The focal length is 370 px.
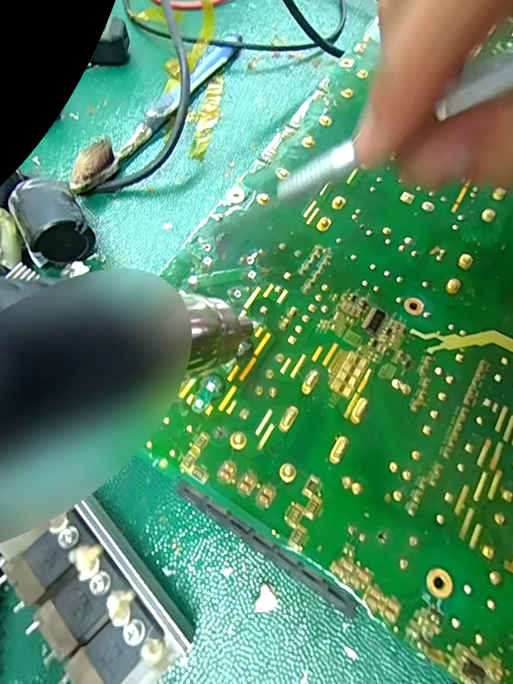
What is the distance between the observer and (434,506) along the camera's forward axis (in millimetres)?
120

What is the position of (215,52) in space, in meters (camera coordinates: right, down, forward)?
(-0.029, -0.204, 0.262)

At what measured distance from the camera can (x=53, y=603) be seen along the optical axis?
4.84 inches

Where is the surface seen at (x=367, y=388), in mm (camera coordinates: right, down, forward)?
(40, 17, 135)

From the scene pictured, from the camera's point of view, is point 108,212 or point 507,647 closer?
point 507,647

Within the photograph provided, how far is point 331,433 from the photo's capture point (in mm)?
129

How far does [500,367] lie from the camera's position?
138 mm

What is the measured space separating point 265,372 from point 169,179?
148mm

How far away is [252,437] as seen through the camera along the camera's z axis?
0.129m

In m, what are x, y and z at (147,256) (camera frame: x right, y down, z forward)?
(-0.058, -0.046, 0.199)

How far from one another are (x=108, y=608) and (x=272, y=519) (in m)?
0.062

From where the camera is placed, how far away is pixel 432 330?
143 mm

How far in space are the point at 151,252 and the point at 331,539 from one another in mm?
160

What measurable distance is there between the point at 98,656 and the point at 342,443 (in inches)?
4.03

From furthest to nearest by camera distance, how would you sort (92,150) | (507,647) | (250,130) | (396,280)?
(250,130)
(92,150)
(396,280)
(507,647)

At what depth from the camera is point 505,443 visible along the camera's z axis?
12.7cm

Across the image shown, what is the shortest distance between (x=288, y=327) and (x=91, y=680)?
0.130 metres

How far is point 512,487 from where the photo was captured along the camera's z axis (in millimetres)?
122

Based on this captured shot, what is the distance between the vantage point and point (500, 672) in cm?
10.3

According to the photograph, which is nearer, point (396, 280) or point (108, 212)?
point (396, 280)

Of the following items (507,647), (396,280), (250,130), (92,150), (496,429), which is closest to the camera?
(507,647)

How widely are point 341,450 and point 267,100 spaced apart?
241 millimetres
